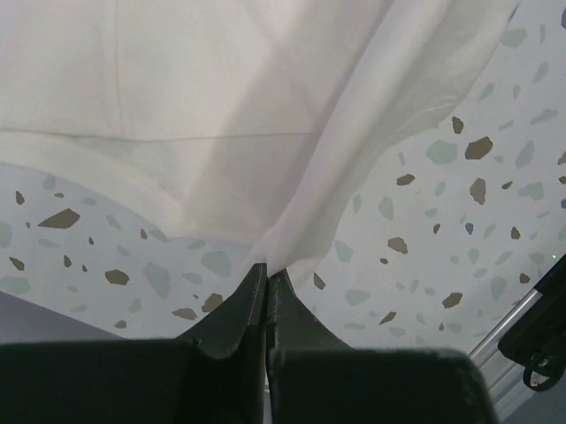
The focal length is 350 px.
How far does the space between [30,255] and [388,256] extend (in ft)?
0.946

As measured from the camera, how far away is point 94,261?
0.902 feet

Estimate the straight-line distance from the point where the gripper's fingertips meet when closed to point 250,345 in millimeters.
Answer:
76

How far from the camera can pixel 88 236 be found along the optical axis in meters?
0.266

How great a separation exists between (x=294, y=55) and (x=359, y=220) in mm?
130

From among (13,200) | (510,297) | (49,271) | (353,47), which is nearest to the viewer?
(353,47)

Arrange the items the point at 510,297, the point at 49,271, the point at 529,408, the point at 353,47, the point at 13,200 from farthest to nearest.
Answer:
the point at 529,408 → the point at 510,297 → the point at 49,271 → the point at 13,200 → the point at 353,47

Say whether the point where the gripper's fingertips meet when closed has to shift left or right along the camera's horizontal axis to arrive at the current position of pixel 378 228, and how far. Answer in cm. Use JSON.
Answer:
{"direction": "right", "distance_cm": 8.0}

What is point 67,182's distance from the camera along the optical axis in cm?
25.0

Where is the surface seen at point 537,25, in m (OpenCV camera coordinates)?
(0.164, -0.125, 0.225)

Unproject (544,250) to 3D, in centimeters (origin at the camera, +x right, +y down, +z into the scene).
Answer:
(21.9, 3.0, 29.2)

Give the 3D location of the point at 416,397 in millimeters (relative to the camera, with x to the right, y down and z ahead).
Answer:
(11, 16, 31)

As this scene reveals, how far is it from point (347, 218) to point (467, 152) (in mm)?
102

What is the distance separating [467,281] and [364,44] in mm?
214

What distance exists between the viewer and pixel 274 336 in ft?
0.248

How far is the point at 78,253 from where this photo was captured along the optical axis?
0.272 metres

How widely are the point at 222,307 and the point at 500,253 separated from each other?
0.278m

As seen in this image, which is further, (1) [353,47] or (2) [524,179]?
(2) [524,179]

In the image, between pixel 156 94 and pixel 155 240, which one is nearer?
pixel 156 94

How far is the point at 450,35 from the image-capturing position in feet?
0.732

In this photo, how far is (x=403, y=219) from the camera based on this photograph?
0.898 ft

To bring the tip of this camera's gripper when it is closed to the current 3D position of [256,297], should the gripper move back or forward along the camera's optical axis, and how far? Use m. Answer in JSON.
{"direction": "back", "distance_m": 0.045}

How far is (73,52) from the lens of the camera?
8.59 inches

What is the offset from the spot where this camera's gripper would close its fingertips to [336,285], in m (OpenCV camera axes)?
(0.049, 0.036, 0.146)

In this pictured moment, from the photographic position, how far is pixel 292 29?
219mm

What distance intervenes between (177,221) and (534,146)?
277mm

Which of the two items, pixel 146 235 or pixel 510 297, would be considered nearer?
pixel 146 235
